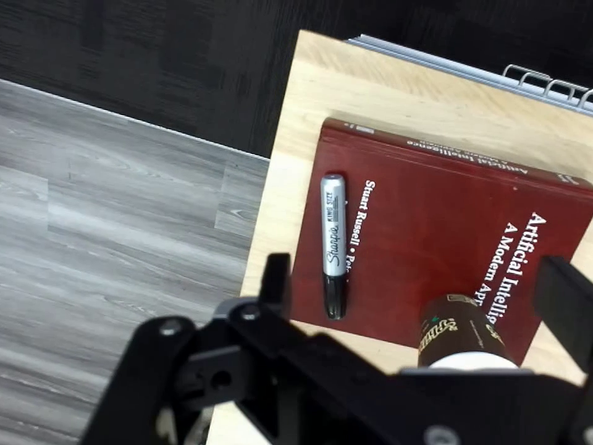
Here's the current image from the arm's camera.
Of point (11, 69) and the maroon Artificial Intelligence hardcover seen at (419, 240), the one sitting further away is point (11, 69).
Relative to the camera, point (467, 230) sits at a depth of 0.391 metres.
From the camera, point (159, 56) is more distant than point (368, 340) by 0.797 metres.
The actual distance between point (11, 69) and the maroon Artificial Intelligence hardcover seen at (419, 240) is close to 1.421 metres.
Behind point (432, 291), at a greater camera distance, sits point (47, 82), by 0.950 metres.
From where the picture was taken, point (152, 412) is about 0.084 metres away.
